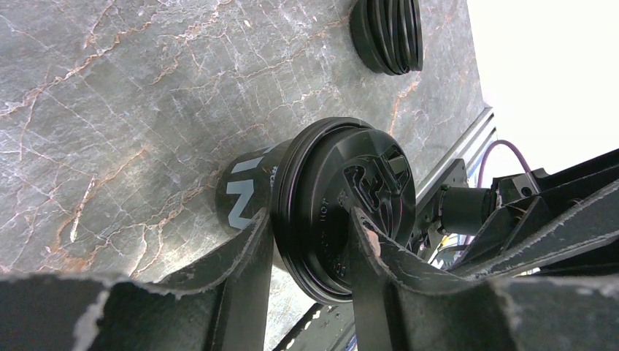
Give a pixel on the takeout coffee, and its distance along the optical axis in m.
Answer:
[328, 190], 0.135 m

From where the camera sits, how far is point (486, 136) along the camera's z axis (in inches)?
23.46

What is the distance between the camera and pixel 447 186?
0.43 metres

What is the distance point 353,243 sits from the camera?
11.7 cm

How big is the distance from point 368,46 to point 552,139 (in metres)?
0.49

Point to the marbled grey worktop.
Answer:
(110, 110)

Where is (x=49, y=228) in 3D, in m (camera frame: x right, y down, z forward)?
(-0.125, 0.025, 0.148)

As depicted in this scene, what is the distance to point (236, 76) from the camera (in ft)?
0.71

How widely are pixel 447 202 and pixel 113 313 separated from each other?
424 millimetres

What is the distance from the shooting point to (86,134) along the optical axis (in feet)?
0.52

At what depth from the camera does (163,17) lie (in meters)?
0.18

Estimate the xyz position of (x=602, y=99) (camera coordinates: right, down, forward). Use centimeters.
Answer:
(47.1, -12.6, 51.1)

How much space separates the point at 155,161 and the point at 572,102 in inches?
25.87

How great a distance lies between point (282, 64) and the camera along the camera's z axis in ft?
0.81

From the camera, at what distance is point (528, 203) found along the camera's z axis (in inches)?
6.53

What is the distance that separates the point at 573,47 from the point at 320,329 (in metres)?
0.58

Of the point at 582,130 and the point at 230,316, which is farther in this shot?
the point at 582,130

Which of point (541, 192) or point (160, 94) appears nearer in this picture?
point (541, 192)

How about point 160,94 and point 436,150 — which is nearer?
point 160,94
